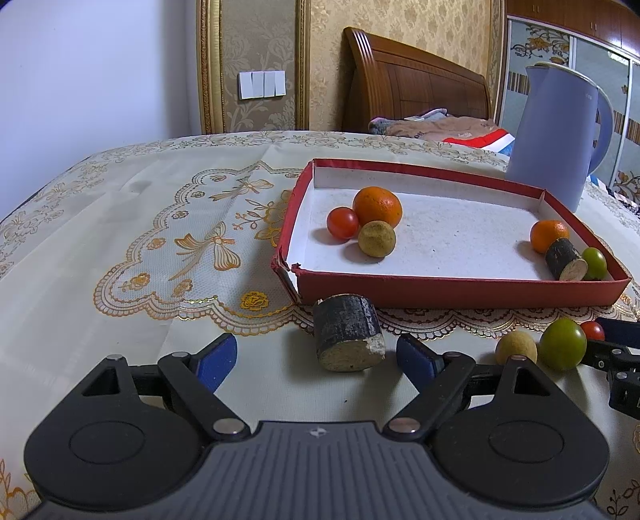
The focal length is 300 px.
**Question:** For this photo, is the cream embroidered cloth or the green fruit located at <563, 342> closer to the camera? Answer in JSON.
**Answer:** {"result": "green fruit"}

**Question:** I'm curious how wide the dark cylindrical stub located at <350, 342> is. Report lengths in centimetres. Roughly is fine. Answer in JSON.
**Answer:** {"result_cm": 3}

**Question:** the dark cylindrical stub located at <350, 342> or the red shallow box nearer to camera
Answer in JSON.
**Answer:** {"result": "dark cylindrical stub"}

